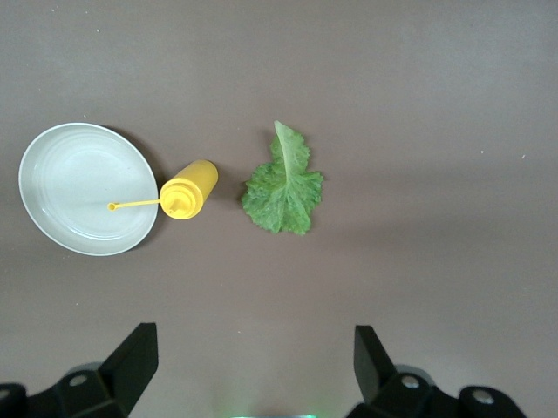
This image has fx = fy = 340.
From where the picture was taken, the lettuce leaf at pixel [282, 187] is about 0.49 meters away.
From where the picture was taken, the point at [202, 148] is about 0.49 meters away.
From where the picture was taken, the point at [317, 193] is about 0.51 meters away.
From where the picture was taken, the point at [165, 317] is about 0.58 meters away.
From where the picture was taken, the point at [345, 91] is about 0.47 meters away.
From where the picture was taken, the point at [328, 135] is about 0.49 meters away.
